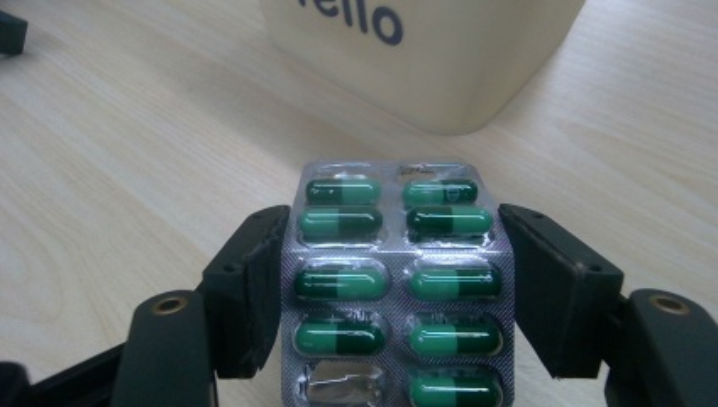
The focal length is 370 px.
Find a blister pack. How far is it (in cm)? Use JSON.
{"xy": [397, 256], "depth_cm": 7.9}
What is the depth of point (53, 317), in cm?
12.9
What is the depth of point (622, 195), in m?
0.15
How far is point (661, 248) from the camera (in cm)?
14.0
